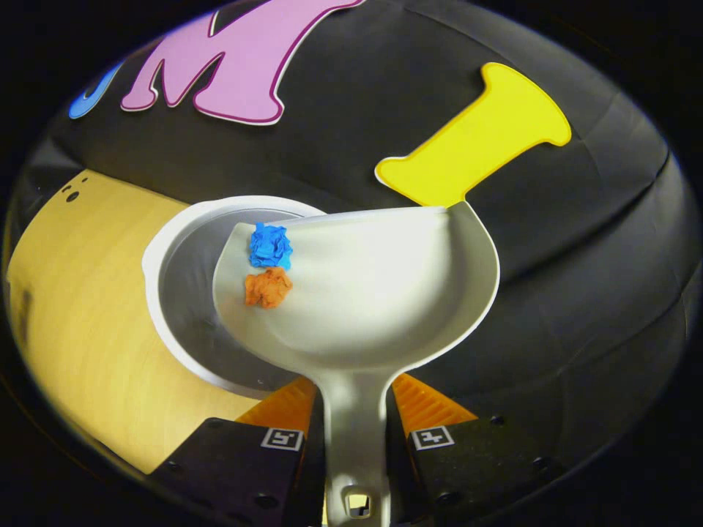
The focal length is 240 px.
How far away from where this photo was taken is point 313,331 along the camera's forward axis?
160 millimetres

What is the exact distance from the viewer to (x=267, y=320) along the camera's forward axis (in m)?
0.164

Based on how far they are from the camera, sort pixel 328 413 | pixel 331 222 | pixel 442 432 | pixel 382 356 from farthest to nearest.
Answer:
pixel 331 222 > pixel 382 356 > pixel 328 413 > pixel 442 432

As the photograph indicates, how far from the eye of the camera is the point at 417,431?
63 millimetres

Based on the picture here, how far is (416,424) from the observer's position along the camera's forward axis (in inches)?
2.88

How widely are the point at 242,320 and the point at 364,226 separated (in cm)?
12.7

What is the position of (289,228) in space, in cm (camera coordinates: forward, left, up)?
(19.9, 5.4, 3.6)

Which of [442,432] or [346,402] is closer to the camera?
[442,432]

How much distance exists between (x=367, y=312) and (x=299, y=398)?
8.6cm

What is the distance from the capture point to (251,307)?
0.544 ft

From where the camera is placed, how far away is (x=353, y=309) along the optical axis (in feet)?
0.548

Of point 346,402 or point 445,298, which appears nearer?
point 346,402

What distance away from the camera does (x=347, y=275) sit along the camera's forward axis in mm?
180

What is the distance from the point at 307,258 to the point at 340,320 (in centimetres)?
6.3

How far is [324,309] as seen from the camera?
168 millimetres

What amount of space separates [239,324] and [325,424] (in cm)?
9.5

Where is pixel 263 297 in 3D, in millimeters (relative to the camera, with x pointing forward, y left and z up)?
(169, 67, -29)

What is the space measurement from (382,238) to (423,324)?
83 millimetres

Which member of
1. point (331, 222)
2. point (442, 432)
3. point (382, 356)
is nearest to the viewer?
point (442, 432)

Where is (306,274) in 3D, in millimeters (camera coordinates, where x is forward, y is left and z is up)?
(183, 36, -9)

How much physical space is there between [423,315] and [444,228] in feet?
0.285

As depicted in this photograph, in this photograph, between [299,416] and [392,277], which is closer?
[299,416]

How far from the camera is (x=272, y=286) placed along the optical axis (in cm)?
17.4
